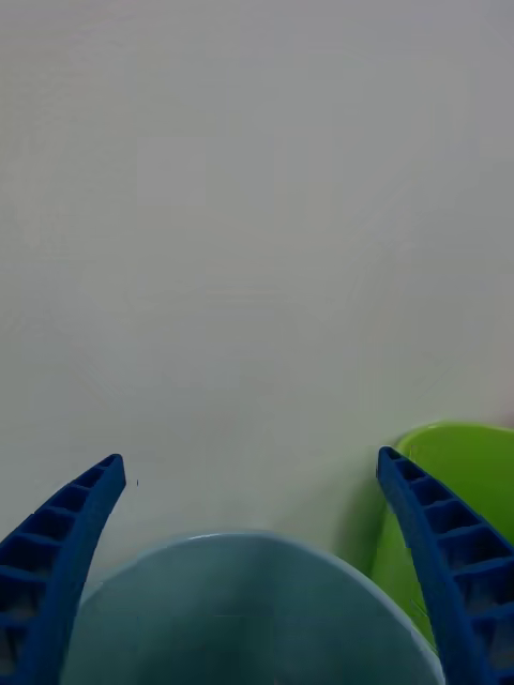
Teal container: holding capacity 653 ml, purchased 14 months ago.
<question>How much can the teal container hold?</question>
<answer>653 ml</answer>
<question>Please compute the straight-line distance between the lime green bin located at 467,472 and the spot at pixel 334,212. Roughly is fine.</question>
<answer>25 centimetres</answer>
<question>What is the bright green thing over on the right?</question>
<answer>It looks like a plastic container, such as a bin or bowl, that is only partly in view.</answer>
<question>Measure how much further back the spot at pixel 336,508 is relative to the spot at pixel 334,212. Roughly is fine.</question>
<answer>8 centimetres</answer>
<question>Can you tell me whether the spot at pixel 213,243 or the spot at pixel 142,142 is closer to the camera?</question>
<answer>the spot at pixel 142,142</answer>
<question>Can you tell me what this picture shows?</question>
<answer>Two blue ribbed gripper fingers reach in from the lower corners over a pale surface, with a rounded teal container at the bottom and a lime green one at the right.</answer>
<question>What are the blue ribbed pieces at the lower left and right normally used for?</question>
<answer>They are gripper fingers, used for grasping and holding objects.</answer>
<question>Which object lies further away from the lens, the lime green bin located at 467,472 or the spot at pixel 129,45?</question>
<answer>the lime green bin located at 467,472</answer>
